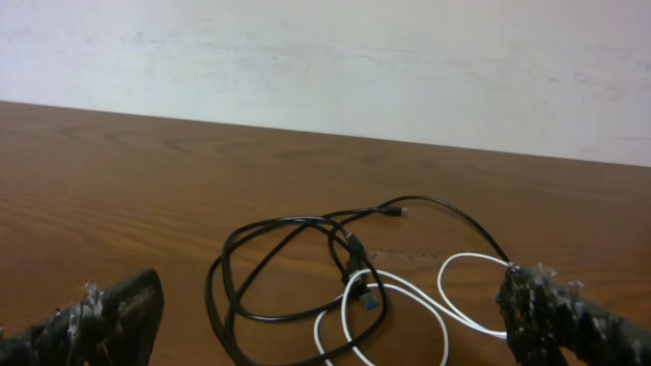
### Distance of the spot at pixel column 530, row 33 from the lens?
about 19 in

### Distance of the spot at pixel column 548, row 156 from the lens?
about 23 in

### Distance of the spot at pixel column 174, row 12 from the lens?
about 22 in

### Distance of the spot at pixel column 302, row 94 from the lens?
about 23 in

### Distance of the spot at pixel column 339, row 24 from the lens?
about 21 in

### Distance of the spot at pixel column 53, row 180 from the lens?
about 18 in

